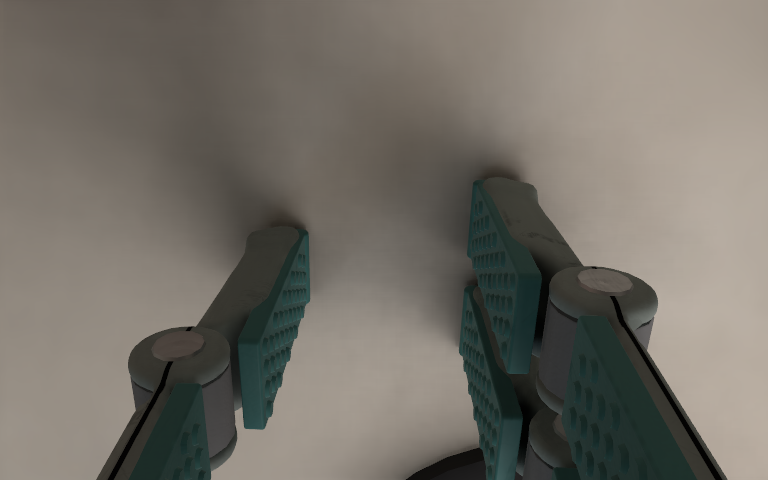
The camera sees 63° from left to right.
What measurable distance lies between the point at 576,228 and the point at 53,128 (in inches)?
4.61

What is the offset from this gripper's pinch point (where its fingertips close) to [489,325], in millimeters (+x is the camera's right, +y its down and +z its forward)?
(21, 4, 0)

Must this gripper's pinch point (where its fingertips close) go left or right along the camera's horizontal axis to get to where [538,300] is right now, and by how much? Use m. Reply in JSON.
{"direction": "right", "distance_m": 0.023}

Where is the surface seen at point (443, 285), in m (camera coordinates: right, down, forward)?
(0.014, 0.011, 0.148)

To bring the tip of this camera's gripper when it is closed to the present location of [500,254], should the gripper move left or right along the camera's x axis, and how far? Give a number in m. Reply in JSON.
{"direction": "right", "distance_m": 0.019}

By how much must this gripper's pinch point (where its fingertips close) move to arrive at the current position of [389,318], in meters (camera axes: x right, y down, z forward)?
(0.001, 0.006, 0.022)

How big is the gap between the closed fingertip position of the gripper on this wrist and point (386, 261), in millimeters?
18

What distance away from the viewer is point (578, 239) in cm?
14.3

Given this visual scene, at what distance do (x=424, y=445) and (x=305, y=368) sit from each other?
0.04 m

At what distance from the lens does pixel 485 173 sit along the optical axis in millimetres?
138

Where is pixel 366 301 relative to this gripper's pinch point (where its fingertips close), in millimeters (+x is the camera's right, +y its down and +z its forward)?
(-5, 1, 21)

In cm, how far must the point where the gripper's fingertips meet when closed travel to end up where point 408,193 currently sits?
2.6

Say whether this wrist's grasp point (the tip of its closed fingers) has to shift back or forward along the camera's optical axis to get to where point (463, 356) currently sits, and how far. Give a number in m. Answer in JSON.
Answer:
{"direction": "forward", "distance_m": 0.020}

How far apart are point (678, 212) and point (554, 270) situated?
0.190 ft

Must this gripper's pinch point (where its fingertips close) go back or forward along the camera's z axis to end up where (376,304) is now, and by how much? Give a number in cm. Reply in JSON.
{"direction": "forward", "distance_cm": 2.1}

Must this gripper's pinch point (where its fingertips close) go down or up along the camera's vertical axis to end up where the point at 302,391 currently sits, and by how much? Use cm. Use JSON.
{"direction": "down", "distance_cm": 2.6}

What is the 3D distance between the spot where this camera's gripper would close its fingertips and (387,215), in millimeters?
22

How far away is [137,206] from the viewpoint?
5.60 inches

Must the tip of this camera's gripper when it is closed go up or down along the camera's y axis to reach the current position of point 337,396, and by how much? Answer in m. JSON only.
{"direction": "down", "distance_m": 0.027}

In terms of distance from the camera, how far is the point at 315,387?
0.16 m
